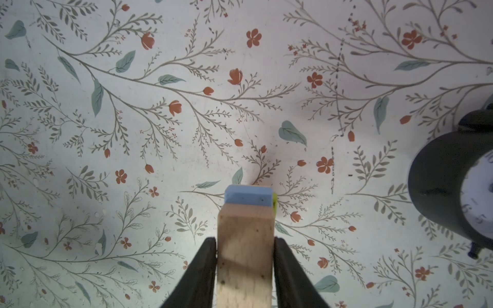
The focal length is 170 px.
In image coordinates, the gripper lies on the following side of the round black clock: left.
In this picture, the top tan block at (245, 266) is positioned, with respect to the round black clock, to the left.
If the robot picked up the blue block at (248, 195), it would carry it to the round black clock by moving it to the right in the frame.
